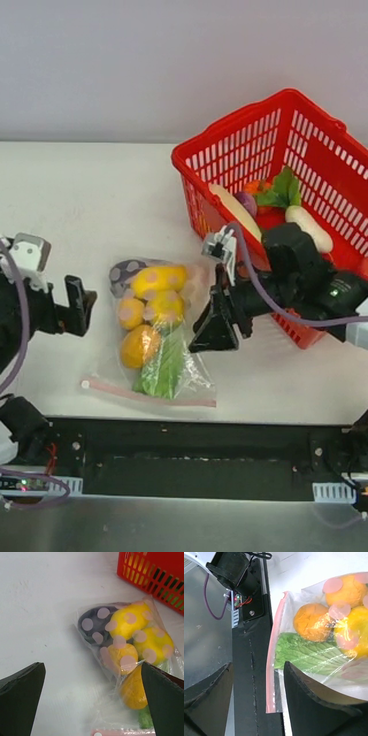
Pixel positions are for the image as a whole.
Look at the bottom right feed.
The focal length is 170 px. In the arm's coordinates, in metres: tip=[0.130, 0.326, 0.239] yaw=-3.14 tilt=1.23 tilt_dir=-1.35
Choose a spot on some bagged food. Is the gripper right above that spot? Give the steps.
Bagged food: at (365, 628)
Going straight down, the gripper lands at: (318, 681)
Error right in the image: about 0.089 m
Error up in the image: about 0.044 m
Image right, in the arm's axes = (cos(yaw), sin(yaw)) = (cos(-3.14), sin(-3.14)) = (-1.000, -0.002)
Image up, in the arm's axes = (-sin(yaw), cos(yaw)) = (0.002, -1.000)
Move = error right * image right + error up * image up = 0.089 * (-1.000, -0.002) + 0.044 * (0.002, -1.000) = (-0.089, -0.044) m
New position = tip + move = (0.130, 0.326) + (-0.089, -0.044) = (0.041, 0.282) m
Length of the move = sqrt((-0.089)^2 + (-0.044)^2) = 0.099 m
Lined up (within 0.02 m)? 0.099 >= 0.02, so no
